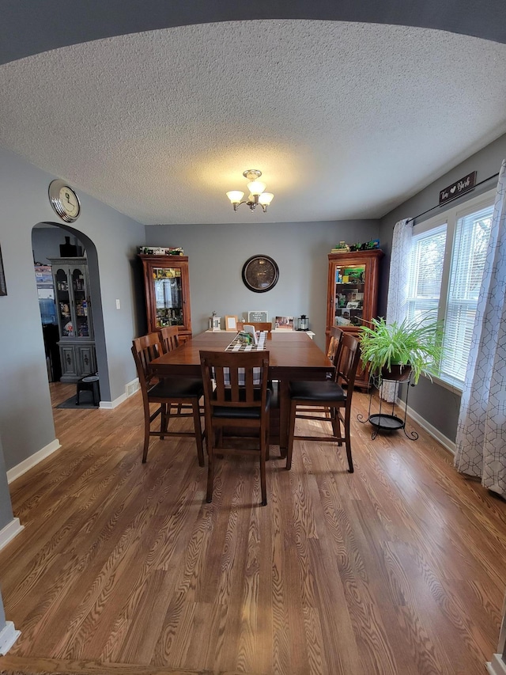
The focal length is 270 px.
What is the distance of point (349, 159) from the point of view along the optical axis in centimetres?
216

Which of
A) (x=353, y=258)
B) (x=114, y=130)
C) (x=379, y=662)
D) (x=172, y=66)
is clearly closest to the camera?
(x=379, y=662)

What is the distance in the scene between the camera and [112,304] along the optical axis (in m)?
3.37

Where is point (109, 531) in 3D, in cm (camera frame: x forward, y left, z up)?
(156, 83, -112)

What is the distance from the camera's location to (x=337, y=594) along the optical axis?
1216 millimetres

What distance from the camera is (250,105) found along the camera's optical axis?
1.54 m

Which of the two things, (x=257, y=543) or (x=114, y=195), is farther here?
(x=114, y=195)

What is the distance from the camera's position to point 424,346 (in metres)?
2.36

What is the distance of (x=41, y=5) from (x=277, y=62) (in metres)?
0.92

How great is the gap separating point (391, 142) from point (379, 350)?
5.27ft

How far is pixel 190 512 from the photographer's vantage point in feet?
5.53

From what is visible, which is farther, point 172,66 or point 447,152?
point 447,152

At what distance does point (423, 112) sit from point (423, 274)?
5.46 feet

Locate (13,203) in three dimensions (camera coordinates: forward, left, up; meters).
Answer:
(2.04, 1.82, 1.02)

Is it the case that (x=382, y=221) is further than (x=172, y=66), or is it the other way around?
(x=382, y=221)

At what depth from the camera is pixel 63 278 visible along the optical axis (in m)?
4.03

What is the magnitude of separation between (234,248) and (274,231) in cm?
68

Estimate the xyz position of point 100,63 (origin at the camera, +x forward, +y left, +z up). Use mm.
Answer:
(1228, 695, 1250)

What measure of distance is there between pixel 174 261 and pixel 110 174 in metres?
1.57

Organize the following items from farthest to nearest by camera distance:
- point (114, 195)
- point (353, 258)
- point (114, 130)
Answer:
point (353, 258), point (114, 195), point (114, 130)

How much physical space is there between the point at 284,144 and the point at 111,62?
3.70 ft

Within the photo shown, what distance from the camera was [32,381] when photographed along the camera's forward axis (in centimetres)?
221

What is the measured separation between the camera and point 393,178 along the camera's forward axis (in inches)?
101
